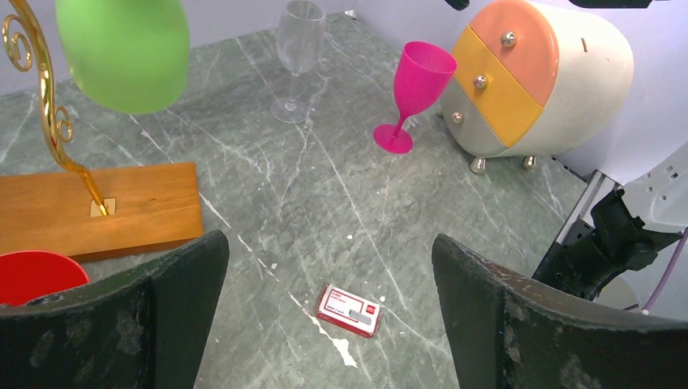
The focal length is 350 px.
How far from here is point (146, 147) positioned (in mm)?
498

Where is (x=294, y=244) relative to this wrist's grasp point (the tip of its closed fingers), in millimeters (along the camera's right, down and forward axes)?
(-58, 45, 309)

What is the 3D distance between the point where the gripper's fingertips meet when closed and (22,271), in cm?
22.3

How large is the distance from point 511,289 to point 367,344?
351 millimetres

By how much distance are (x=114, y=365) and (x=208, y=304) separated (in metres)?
0.052

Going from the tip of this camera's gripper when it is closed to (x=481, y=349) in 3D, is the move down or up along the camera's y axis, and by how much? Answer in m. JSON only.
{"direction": "down", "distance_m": 0.025}

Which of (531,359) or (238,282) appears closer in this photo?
(531,359)

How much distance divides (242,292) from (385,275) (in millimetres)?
182

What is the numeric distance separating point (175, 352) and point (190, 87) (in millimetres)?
584

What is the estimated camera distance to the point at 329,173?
21.61 inches

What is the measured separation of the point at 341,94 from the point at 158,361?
63.9 centimetres

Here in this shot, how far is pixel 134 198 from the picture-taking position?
422mm

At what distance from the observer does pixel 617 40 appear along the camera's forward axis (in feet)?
1.676

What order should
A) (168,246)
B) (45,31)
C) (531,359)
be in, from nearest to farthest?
1. (531,359)
2. (168,246)
3. (45,31)

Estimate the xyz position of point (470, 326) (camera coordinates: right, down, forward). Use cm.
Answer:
(3.8, 3.8, 10.3)

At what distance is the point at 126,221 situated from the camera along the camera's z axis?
40.3 centimetres

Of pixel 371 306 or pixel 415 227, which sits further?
pixel 415 227

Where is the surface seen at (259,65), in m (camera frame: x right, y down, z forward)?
(-0.163, -0.256, 0.679)

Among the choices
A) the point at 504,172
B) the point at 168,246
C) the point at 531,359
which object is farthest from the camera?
the point at 504,172

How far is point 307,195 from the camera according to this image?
0.512m

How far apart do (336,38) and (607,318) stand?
2.764ft

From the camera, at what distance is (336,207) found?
0.512 meters

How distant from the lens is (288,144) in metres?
0.566

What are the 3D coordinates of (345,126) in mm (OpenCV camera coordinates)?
(4, -126, 626)

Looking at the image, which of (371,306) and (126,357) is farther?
(371,306)

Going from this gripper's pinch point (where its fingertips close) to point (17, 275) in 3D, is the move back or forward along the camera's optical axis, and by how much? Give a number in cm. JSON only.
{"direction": "forward", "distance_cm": 7.9}

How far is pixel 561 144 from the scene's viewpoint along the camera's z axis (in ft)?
1.871
